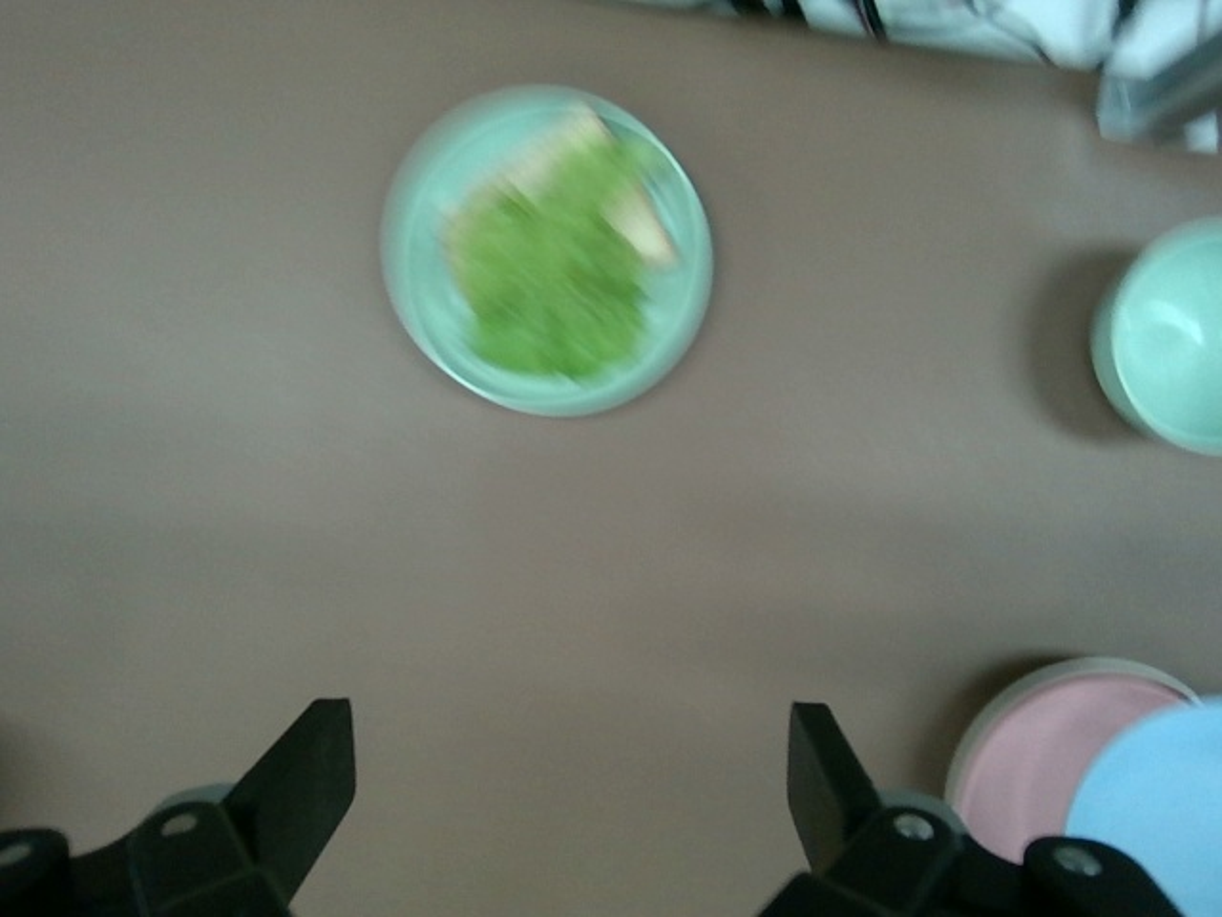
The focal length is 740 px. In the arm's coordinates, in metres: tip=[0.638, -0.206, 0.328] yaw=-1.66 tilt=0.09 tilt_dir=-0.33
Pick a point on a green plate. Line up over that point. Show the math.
Green plate: at (461, 153)
Spot straight below the gripper: (592, 557)
Offset right in the image ≈ -0.080 m
Offset up in the image ≈ 0.263 m
Image right, in the arm's axes = (cos(yaw), sin(yaw)) = (cos(-1.66), sin(-1.66)) = (-0.089, -0.996)
Image up, in the arm's axes = (-sin(yaw), cos(yaw)) = (0.996, -0.089)
Move = offset right × image right + offset up × image up = -0.080 × (-0.089, -0.996) + 0.263 × (0.996, -0.089) = (0.269, 0.056) m
Target = tip + move = (0.638, -0.206) + (0.269, 0.056) = (0.907, -0.150) m
Distance to move = √(0.269² + 0.056²) = 0.275 m
Lined up before the move (within 0.02 m)? 0.275 ≥ 0.02, so no
